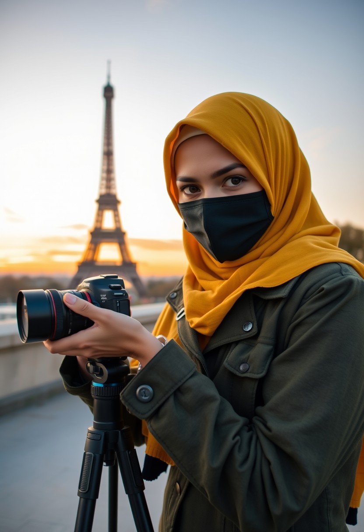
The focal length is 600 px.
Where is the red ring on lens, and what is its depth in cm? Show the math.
Pixel: (54, 313)
Edges: (49, 290), (54, 337)
Span in pixels = sqrt((54 - 49)^2 + (337 - 290)^2) = 47 px
Physical span: about 7.5 cm
Distance from the camera = focal length * physical span / span in pixels = 600 * 7.5 / 47 = 95.7 cm
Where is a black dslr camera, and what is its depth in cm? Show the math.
Pixel: (59, 316)
Edges: (17, 324), (125, 290)
Span in pixels = sqrt((125 - 17)^2 + (324 - 290)^2) = 113 px
Physical span: about 18.2 cm
Distance from the camera = focal length * physical span / span in pixels = 600 * 18.2 / 113 = 96.6 cm
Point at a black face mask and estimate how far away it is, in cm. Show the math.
Pixel: (228, 223)
Edges: (184, 226), (273, 217)
Span in pixels = sqrt((273 - 184)^2 + (226 - 217)^2) = 89 px
Physical span: about 15.2 cm
Distance from the camera = focal length * physical span / span in pixels = 600 * 15.2 / 89 = 102.5 cm
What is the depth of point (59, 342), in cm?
96.3
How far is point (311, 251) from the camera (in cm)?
94.5
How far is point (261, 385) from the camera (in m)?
0.913
